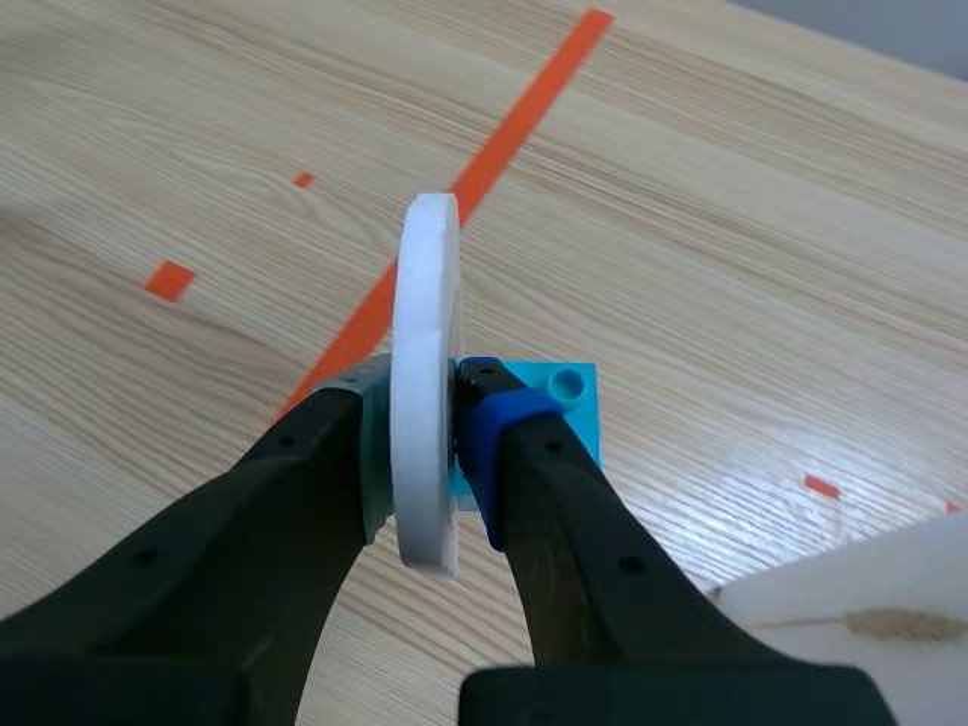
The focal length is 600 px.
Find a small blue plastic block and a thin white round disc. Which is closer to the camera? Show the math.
Small blue plastic block: pixel (569, 384), depth ≈ 13.6 cm
Thin white round disc: pixel (428, 341), depth ≈ 9.6 cm
Compare the depths: 9.6 < 13.6
Closer to the camera: thin white round disc
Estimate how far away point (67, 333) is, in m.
0.282
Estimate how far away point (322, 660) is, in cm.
22.5
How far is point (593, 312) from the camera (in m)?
0.305
